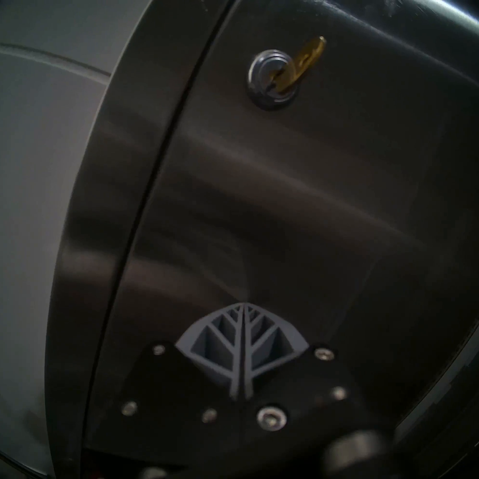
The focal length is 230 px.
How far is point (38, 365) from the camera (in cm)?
10.9
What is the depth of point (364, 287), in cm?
14.7
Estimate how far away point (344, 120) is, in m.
0.103
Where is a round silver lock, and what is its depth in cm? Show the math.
Position in the image: (267, 62)
Edge pixels: (264, 50), (277, 107)
Size in pixels = √((277 - 264)² + (107 - 50)²) = 58 px
Actual size ≈ 2.3 cm
Depth = focal length · actual size / size in pixels = 230 · 2.3 / 58 = 9.1 cm
